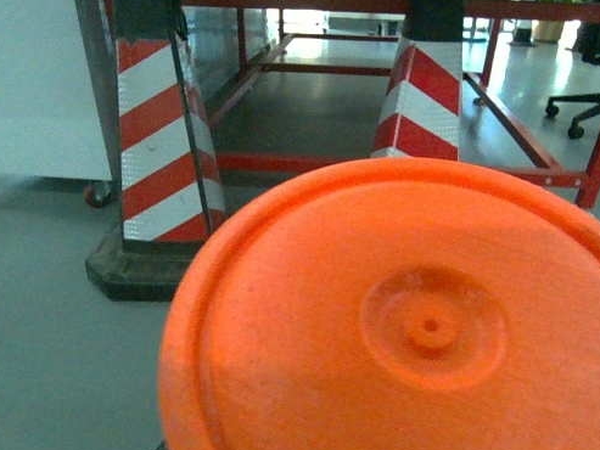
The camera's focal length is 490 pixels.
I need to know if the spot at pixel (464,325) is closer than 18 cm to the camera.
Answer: Yes
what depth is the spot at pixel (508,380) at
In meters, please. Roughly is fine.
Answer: Close to 0.07 m.
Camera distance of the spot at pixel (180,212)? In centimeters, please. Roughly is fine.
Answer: 105 cm from the camera.
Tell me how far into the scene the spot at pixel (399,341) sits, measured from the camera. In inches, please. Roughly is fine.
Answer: Around 3 in.
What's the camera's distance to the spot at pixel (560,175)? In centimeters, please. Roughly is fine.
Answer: Its depth is about 133 cm.
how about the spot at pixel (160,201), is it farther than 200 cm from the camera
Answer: No
